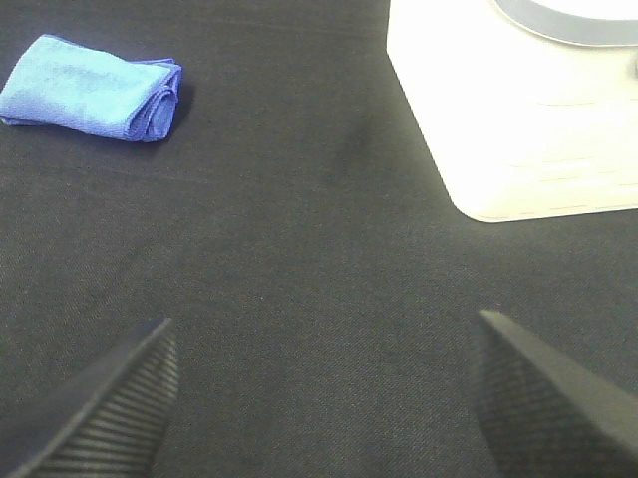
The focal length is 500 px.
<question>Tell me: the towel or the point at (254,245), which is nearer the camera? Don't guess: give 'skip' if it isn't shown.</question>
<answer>The point at (254,245)</answer>
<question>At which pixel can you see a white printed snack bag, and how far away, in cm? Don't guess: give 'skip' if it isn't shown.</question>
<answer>skip</answer>
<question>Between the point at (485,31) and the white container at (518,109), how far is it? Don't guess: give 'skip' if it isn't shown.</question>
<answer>6 centimetres</answer>
